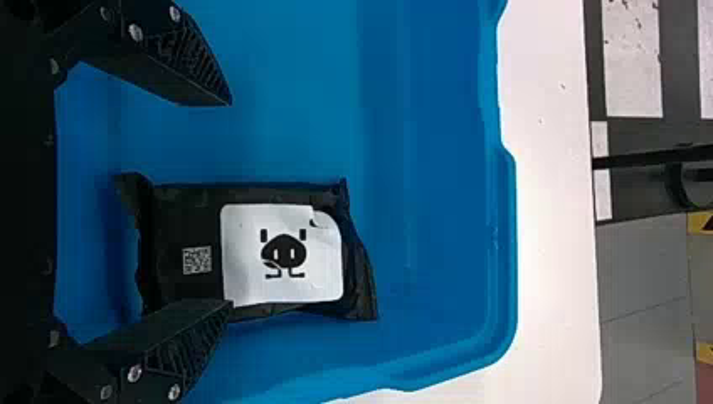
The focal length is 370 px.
**What is the Euclidean distance between the spot at pixel (91, 263) and the black packet at (189, 219)? I need it in cm. Reply in plain English.**
roughly 5.6 cm

**So is the black packet at (189, 219) further from the camera than 32 cm, would you say? Answer yes or no.**
no

**Depth-wise, which is further back, the spot at pixel (402, 37) or the spot at pixel (587, 78)? Reply in plain English.**
I'd go with the spot at pixel (587, 78).

